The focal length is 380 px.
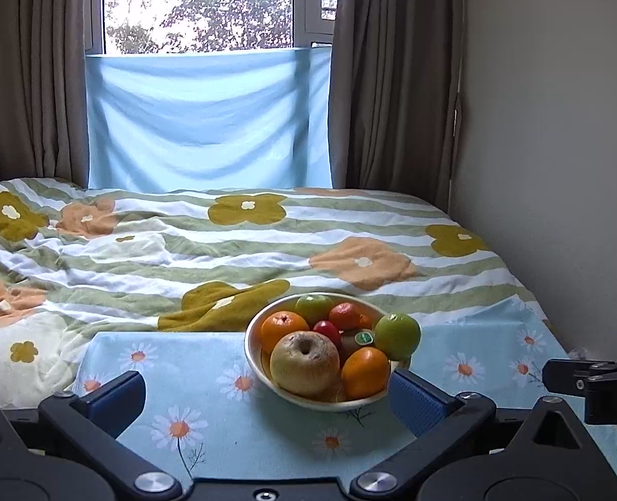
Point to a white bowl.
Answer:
(266,375)

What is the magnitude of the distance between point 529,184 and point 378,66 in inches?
30.05

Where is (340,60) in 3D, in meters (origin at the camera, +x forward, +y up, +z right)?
(1.403, 0.777, 0.148)

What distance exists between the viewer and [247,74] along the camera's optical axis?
1.522 meters

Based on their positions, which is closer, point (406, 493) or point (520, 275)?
point (406, 493)

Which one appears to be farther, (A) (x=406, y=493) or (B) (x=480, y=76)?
(B) (x=480, y=76)

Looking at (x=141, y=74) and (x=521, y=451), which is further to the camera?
(x=141, y=74)

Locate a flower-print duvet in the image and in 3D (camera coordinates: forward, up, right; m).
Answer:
(170, 246), at (1.054, 0.017, -0.402)

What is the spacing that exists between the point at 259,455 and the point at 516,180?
1242mm

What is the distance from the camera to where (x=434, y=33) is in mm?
1357

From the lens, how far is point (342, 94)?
4.875 feet

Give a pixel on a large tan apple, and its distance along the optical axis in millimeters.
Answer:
(304,362), 365 millimeters

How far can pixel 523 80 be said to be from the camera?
1.054 metres

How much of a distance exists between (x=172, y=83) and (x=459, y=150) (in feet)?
4.199

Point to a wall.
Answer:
(576,139)

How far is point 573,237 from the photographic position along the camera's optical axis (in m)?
0.923

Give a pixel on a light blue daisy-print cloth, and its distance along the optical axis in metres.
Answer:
(200, 383), 0.409 metres

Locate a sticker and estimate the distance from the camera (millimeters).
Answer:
(360, 338), 436 millimeters

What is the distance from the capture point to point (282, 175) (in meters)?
1.753

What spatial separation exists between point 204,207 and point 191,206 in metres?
0.046

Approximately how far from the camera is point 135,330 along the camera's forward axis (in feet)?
2.402

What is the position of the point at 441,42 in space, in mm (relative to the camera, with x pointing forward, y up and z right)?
(1357, 885, 581)

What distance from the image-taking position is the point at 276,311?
499 millimetres
